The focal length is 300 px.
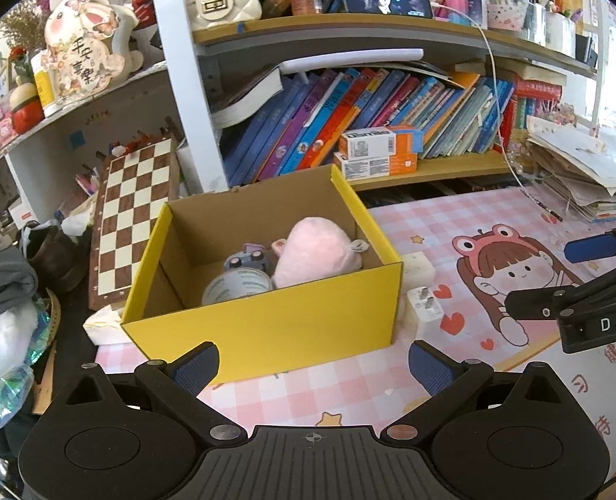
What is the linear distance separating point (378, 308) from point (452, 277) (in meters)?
0.17

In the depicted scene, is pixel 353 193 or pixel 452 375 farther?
pixel 353 193

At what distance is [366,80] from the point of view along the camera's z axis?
46.1cm

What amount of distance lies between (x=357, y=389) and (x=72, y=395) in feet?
0.83

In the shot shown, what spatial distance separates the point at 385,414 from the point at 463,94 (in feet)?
1.85

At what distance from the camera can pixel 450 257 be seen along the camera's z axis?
0.39 m

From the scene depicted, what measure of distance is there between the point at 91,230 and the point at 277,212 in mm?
363

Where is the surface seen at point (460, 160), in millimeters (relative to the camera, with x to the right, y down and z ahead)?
(318, -192, 558)

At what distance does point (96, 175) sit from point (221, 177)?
354mm

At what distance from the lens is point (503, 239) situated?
410mm

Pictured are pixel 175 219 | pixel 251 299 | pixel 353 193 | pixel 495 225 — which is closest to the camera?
pixel 251 299

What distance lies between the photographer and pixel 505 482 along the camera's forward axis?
0.03 metres

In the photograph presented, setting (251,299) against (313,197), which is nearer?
(251,299)

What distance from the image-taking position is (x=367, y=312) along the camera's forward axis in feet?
0.83

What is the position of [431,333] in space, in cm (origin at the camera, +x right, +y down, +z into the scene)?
(12.3, 8.2, 27.5)

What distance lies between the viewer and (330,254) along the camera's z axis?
29.3cm

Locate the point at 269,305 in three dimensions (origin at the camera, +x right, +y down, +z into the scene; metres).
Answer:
(-0.029, 0.042, 0.224)

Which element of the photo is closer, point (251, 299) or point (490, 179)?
point (251, 299)

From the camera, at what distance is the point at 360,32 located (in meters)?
0.44

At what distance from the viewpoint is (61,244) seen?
334 millimetres

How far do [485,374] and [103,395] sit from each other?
114 millimetres

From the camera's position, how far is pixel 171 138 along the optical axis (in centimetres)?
45.2

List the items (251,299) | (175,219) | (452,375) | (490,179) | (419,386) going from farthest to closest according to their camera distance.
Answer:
(490,179) → (175,219) → (419,386) → (251,299) → (452,375)
